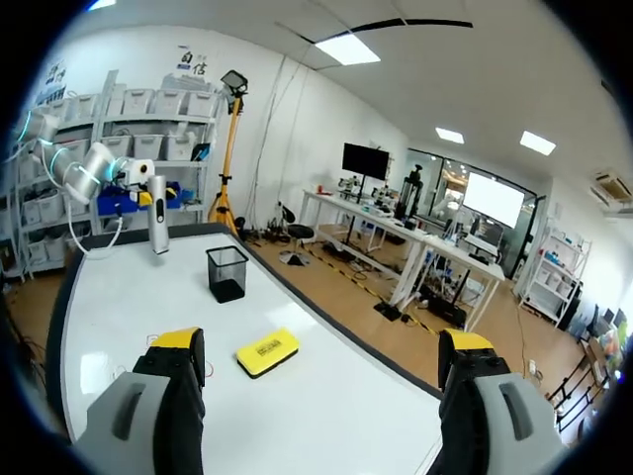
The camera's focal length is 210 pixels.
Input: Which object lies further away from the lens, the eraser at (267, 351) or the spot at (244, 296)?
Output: the spot at (244, 296)
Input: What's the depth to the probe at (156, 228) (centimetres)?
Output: 37.4cm
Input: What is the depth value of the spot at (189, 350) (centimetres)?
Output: 6.4cm
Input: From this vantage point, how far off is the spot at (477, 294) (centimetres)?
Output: 201.3cm
